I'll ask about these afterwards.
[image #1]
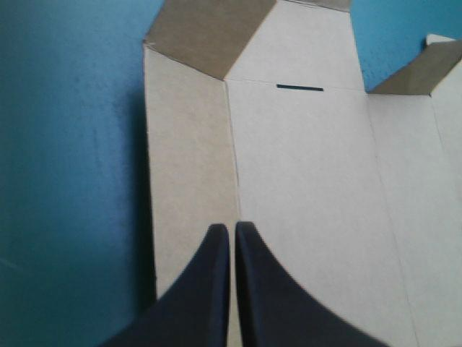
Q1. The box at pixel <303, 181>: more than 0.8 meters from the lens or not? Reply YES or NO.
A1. NO

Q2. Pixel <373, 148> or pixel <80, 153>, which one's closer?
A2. pixel <80, 153>

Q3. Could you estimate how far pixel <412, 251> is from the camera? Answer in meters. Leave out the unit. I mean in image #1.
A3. 0.385

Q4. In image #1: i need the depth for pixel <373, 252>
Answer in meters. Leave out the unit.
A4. 0.366

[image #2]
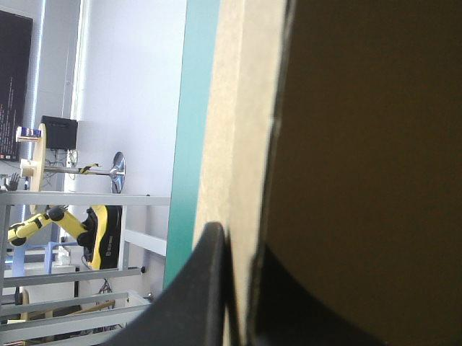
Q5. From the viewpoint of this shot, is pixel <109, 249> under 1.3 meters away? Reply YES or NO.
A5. NO

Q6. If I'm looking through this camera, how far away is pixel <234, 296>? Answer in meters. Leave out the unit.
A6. 0.087

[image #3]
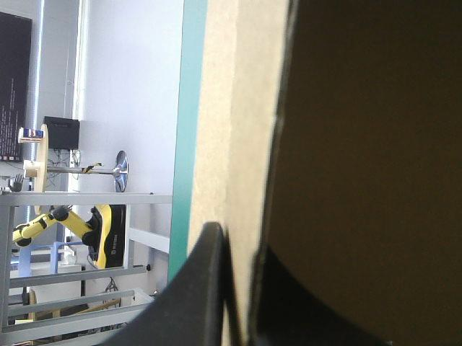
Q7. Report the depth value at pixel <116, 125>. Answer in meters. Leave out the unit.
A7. 3.329

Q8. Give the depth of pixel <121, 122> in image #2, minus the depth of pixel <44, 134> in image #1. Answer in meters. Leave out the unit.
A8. 2.909

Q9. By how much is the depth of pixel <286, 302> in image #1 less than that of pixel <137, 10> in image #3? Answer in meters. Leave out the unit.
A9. 2.958

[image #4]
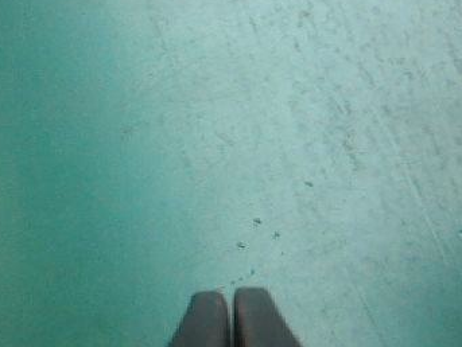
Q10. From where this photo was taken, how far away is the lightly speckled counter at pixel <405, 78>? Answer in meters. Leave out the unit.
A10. 0.322

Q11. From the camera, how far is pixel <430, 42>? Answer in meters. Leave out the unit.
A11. 0.329

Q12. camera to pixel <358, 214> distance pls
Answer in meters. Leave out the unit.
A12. 0.298

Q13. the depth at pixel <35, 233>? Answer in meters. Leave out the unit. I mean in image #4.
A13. 0.301

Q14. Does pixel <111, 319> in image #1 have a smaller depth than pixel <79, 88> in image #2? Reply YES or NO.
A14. YES

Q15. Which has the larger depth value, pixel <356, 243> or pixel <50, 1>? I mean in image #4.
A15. pixel <50, 1>

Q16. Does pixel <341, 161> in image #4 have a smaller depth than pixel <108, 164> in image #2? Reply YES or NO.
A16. YES

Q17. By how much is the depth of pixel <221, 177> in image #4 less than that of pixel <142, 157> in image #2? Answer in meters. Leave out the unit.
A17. 2.488

